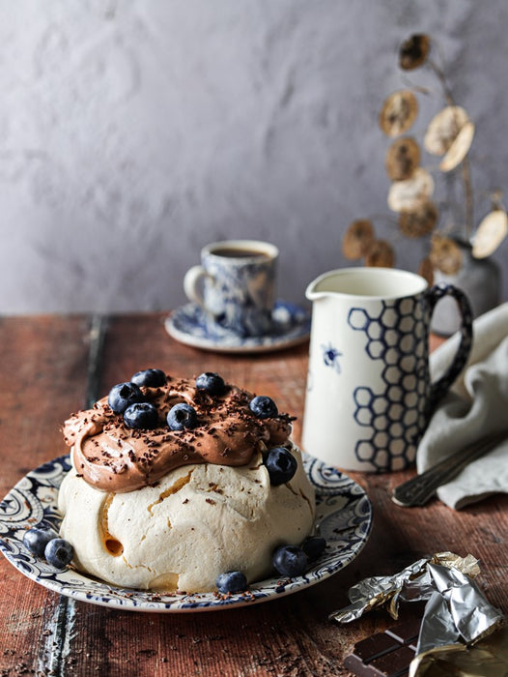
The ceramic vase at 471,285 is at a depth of 106 cm.
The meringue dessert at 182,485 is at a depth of 71 cm.
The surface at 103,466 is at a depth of 71 cm.
